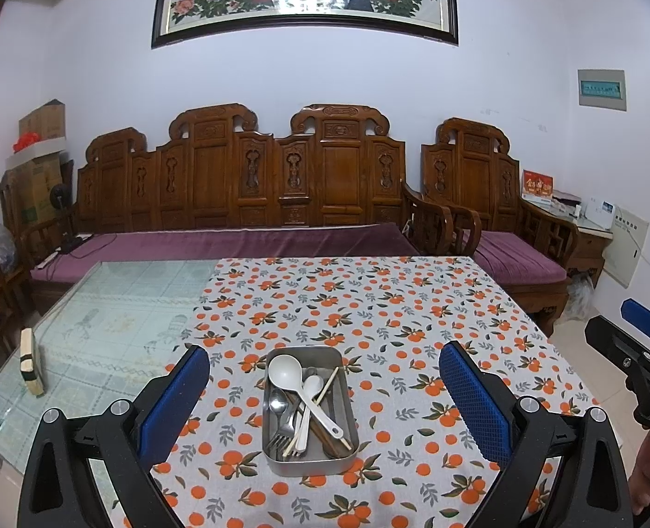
Q1. Out of point [177, 165] and point [342, 340], which is closer in? Answer in a sentence.
A1. Pretty sure it's point [342, 340].

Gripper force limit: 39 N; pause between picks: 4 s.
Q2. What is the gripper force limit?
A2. 39 N

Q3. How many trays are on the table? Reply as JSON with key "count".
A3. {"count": 1}

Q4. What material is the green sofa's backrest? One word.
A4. Wooden

Q5. closer to camera: the orange-print tablecloth @ [419, 320] or point [210, 157]? Answer in a sentence.
A5. The orange-print tablecloth @ [419, 320] is closer to the camera.

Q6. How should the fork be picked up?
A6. Grip it by the handle and lift it slowly so it doesn't catch on the other utensils.

Q7. Given 10ft, is point [294, 184] nearer the camera than that? Reply YES or NO.
A7. YES

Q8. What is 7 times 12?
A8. It's 84

